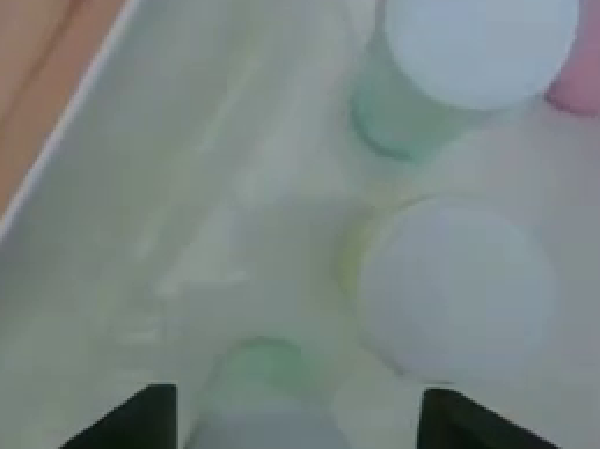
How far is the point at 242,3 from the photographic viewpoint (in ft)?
0.548

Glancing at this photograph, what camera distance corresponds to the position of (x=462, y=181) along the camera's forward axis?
0.558ft

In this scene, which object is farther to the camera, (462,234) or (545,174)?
(545,174)

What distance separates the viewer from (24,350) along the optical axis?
163 mm

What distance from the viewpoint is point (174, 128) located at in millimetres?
166

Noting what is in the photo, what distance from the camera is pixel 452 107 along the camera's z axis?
4.03 inches

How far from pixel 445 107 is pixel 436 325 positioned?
0.095ft

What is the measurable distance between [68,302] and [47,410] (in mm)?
26

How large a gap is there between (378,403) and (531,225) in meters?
0.052

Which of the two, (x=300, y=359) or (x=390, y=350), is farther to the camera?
(x=300, y=359)

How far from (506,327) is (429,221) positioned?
17 mm

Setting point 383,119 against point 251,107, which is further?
point 251,107

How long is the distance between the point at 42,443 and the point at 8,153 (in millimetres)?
66

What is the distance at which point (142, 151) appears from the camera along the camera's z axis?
0.165m

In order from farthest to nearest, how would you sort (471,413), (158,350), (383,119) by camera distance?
(158,350) → (383,119) → (471,413)

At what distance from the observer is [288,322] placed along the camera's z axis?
0.167 metres

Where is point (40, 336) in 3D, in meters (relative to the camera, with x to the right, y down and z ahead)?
(-0.059, 0.025, 0.163)

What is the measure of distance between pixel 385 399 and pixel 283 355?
0.025m

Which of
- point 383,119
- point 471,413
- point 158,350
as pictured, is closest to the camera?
point 471,413

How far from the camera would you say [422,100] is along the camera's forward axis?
0.344 feet

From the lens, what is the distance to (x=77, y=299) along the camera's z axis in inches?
6.46

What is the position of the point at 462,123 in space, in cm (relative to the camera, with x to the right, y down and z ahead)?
(2.3, -1.4, 11.2)

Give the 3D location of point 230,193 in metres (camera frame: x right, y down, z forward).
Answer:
(-0.016, -0.007, 0.167)
